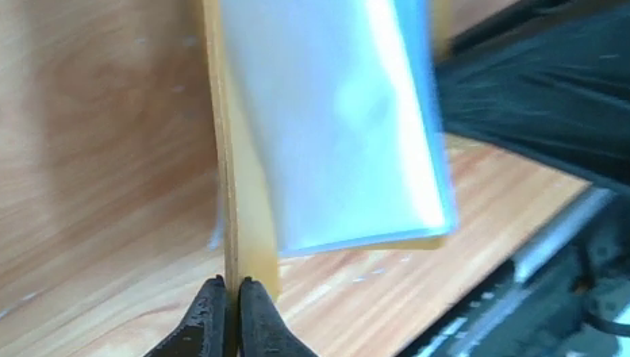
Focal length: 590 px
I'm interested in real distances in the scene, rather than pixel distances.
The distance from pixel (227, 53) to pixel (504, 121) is 0.086 m.
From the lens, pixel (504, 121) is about 0.185 m away.
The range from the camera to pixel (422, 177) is 0.180 m.
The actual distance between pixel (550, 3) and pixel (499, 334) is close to 0.197 m.
